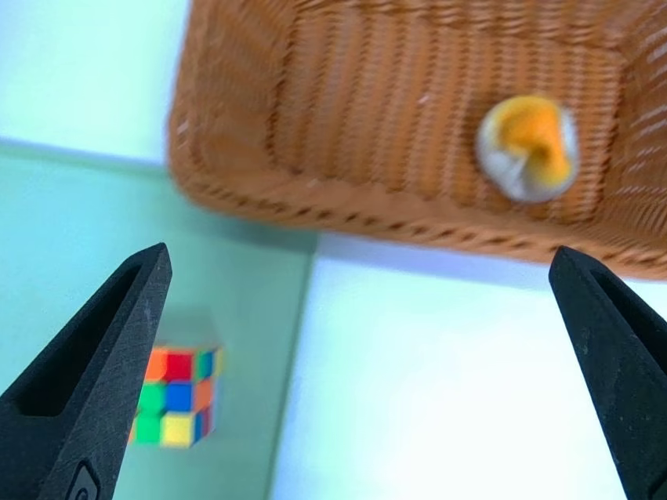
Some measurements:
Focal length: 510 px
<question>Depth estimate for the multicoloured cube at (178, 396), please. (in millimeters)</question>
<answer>around 296 mm</answer>
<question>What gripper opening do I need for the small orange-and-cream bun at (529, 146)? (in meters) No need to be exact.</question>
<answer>around 0.06 m</answer>
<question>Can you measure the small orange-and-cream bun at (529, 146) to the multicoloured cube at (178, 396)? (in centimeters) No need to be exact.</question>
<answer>around 26 cm</answer>
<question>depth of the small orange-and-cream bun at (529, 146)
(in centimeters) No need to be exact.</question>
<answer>around 32 cm</answer>
